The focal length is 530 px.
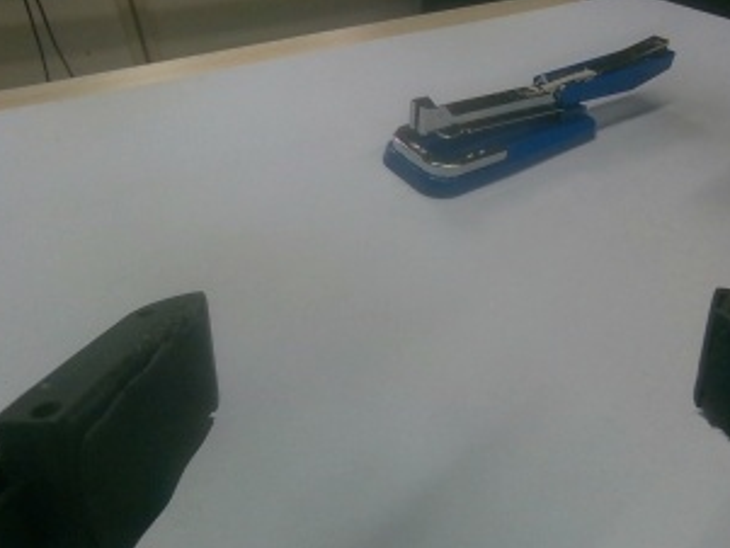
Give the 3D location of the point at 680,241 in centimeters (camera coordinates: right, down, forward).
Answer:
(15.4, -1.6, 24.6)

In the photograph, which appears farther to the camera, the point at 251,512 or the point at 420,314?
the point at 420,314

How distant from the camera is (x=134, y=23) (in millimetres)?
1334

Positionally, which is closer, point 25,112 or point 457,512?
point 457,512

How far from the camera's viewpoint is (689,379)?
0.609 ft

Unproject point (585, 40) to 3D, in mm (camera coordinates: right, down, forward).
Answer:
(195, -207, 452)

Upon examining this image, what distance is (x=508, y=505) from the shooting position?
15.4 cm

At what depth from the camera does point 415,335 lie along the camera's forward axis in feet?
0.674

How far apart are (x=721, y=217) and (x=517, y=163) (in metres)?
0.109

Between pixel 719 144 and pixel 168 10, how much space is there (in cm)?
139.4

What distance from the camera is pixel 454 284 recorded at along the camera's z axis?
227 mm

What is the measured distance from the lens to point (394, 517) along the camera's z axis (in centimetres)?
15.3

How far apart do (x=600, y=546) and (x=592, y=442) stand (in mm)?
34

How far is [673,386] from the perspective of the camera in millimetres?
184

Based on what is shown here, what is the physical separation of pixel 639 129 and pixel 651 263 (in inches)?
5.55

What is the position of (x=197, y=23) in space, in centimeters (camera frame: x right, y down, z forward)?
(-43.6, -65.9, 141.6)

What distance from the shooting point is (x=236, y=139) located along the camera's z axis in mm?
325

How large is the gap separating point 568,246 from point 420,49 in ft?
0.854

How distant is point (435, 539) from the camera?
14.8 cm

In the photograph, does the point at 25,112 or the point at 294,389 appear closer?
the point at 294,389

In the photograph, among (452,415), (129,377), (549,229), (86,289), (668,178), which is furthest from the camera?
(668,178)

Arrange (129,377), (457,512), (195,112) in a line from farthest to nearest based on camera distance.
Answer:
(195,112), (457,512), (129,377)

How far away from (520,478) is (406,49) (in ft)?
1.214
